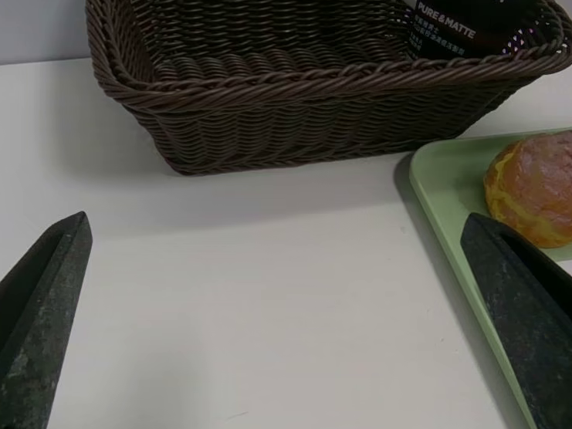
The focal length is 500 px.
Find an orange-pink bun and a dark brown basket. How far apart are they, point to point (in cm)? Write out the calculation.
Orange-pink bun: pixel (553, 187), depth ≈ 29.2 cm
Dark brown basket: pixel (283, 98), depth ≈ 27.1 cm
Difference in the image plane ≈ 16.8 cm
Depth difference = 29.2 - 27.1 = 2.1 cm
Straight-line distance = √(difference in the image plane² + depth difference²) = √(16.8² + 2.1²) = 16.9 cm
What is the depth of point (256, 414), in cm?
26.1
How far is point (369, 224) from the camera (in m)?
0.336
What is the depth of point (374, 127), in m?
0.334
